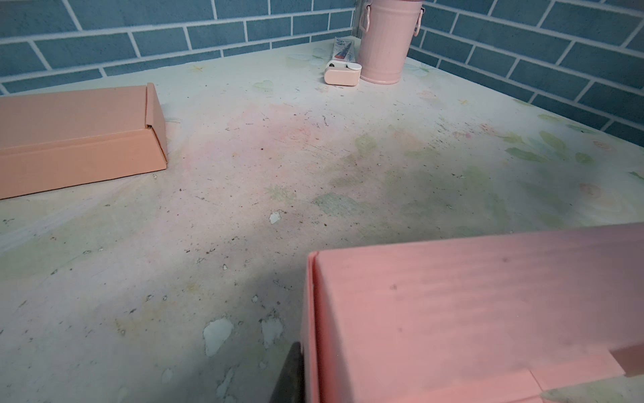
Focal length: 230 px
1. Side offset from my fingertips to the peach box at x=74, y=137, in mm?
About 210 millimeters to the left.
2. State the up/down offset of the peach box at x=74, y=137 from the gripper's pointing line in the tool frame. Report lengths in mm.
59 millimeters up in the wrist view.
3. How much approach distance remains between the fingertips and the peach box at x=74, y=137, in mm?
153 millimeters forward.
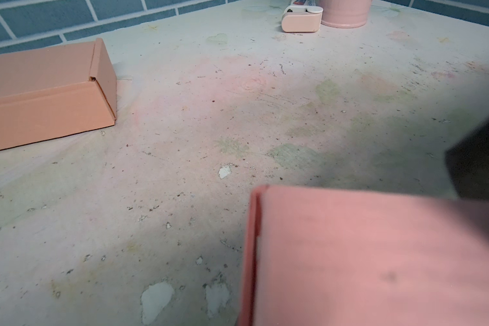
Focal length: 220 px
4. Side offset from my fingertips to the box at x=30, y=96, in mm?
About 192 millimeters to the left.
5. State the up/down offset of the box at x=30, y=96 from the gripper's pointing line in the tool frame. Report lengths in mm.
74 millimeters up in the wrist view.
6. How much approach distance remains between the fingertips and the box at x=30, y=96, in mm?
147 millimeters forward.
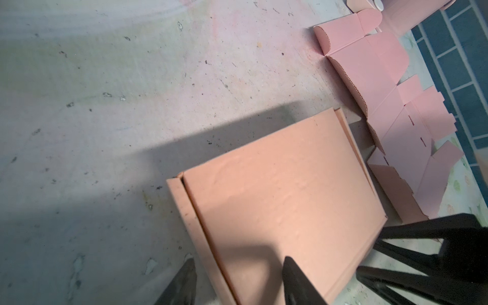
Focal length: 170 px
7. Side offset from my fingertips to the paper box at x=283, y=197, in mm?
About 31 millimeters to the right.
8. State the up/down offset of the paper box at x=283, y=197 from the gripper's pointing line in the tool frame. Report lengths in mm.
21 millimeters up in the wrist view.
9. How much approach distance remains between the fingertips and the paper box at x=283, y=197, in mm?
29 millimeters forward.
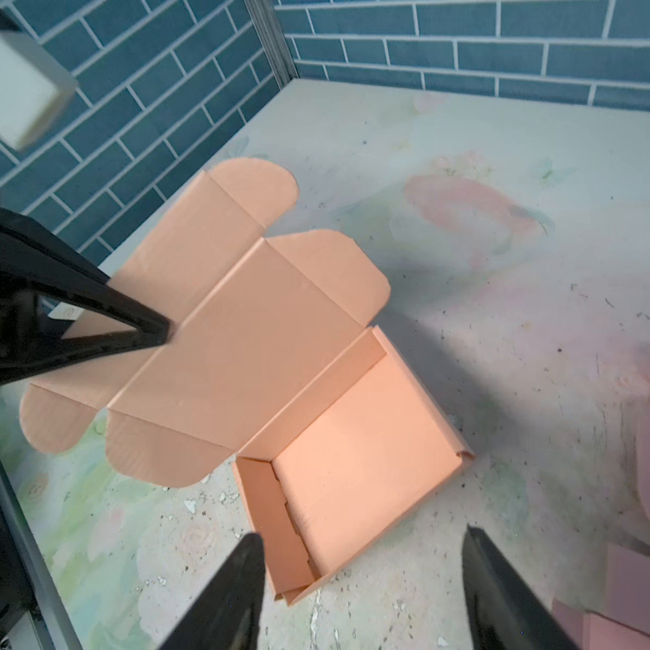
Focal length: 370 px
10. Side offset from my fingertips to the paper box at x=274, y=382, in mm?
About 55 millimeters to the left.
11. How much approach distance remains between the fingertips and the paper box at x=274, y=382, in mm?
156 millimeters forward.
